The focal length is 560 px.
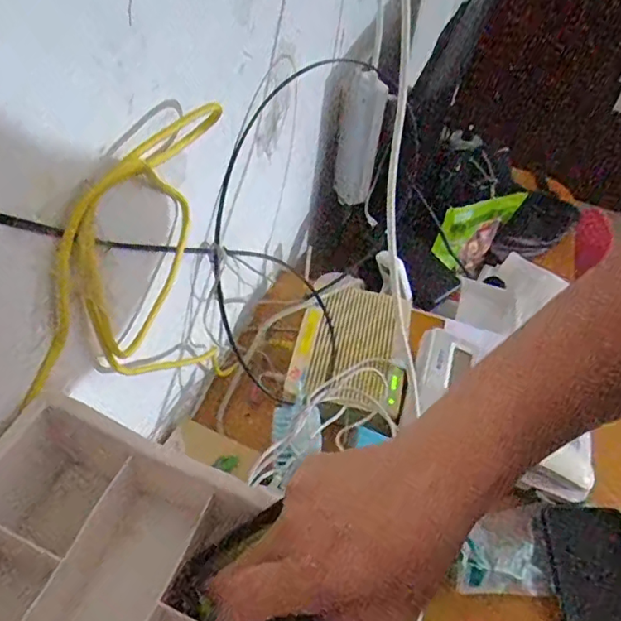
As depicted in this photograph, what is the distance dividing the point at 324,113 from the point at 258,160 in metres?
0.242

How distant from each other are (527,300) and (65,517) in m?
0.956

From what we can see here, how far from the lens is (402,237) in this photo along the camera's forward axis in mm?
832

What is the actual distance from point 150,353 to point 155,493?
18.4cm

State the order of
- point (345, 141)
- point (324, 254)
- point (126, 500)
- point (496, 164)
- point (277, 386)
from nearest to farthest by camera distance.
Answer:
point (126, 500) → point (277, 386) → point (345, 141) → point (324, 254) → point (496, 164)

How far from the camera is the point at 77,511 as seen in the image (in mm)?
323

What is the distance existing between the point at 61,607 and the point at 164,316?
0.838ft

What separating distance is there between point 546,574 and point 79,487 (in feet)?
1.426

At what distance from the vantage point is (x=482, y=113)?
127.0 centimetres

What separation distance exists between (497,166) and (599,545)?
3.484 ft

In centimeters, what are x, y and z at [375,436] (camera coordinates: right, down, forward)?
(6.6, 12.9, 56.9)

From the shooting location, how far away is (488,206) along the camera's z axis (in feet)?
3.406

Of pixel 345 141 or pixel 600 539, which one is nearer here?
pixel 600 539

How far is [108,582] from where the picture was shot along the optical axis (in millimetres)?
304

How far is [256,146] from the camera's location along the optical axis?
21.78 inches

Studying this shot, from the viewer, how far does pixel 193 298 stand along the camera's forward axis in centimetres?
51.5

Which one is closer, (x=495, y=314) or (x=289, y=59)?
(x=289, y=59)

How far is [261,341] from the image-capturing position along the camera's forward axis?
68.2cm

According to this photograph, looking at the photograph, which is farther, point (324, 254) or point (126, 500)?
point (324, 254)

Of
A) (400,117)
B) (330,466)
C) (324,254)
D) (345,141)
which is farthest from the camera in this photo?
(324,254)

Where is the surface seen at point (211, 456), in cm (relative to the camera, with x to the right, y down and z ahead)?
(-9.8, 14.5, 55.2)

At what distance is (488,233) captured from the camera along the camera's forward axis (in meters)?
1.091

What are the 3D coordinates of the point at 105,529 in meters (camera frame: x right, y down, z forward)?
(-0.116, 0.124, 0.315)
